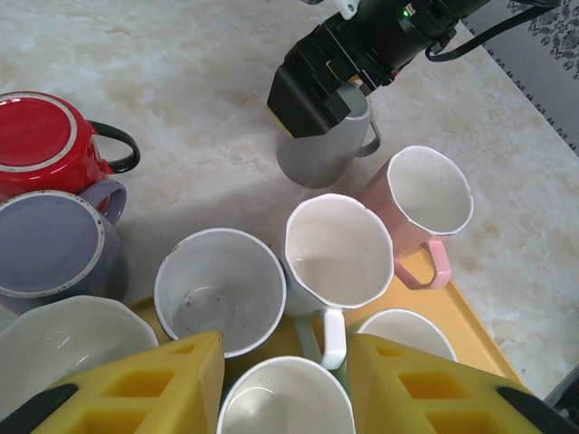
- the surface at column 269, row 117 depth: 43.1 centimeters
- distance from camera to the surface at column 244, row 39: 47.8 centimeters
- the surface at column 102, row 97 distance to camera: 38.0 centimeters
